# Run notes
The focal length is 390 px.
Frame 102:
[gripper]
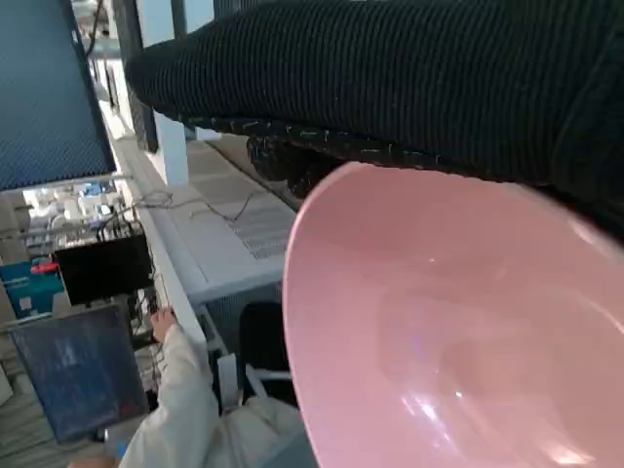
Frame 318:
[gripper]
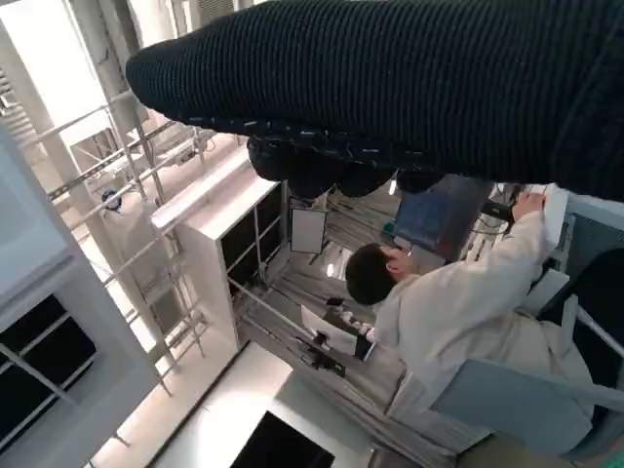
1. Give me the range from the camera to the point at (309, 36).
About 6.8 centimetres.
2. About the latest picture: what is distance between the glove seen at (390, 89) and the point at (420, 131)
About 0.9 centimetres.
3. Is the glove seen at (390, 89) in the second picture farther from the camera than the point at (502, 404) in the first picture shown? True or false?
False.
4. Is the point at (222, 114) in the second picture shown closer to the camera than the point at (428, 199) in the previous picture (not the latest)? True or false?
True.
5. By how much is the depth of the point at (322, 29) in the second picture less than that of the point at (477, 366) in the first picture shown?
10.9 centimetres.
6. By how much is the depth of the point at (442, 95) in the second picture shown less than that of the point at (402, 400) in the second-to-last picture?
12.9 centimetres.
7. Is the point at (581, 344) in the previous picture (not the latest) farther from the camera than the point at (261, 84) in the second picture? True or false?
True.
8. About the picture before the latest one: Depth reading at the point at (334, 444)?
About 18.3 centimetres.
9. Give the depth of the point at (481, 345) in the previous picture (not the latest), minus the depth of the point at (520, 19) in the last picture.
11.9 centimetres.
